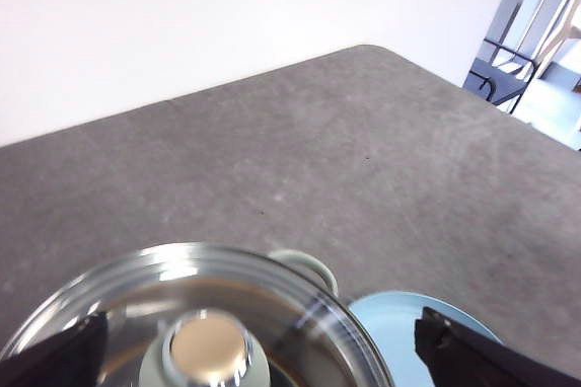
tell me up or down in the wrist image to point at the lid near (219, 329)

down

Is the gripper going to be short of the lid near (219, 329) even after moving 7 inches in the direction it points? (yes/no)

no

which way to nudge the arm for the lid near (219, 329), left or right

left

